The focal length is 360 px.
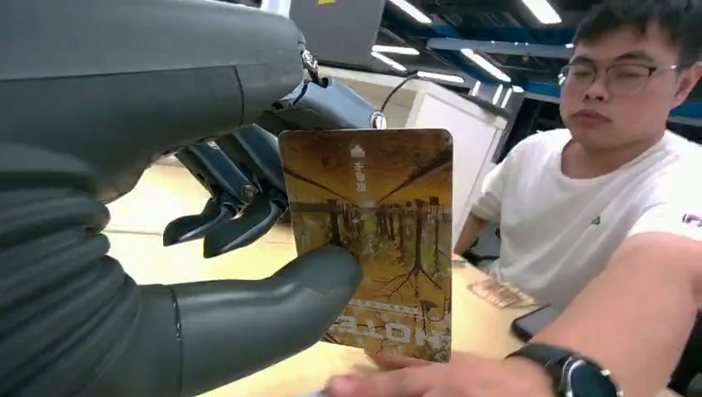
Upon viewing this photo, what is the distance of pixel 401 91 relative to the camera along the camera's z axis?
20.39 inches
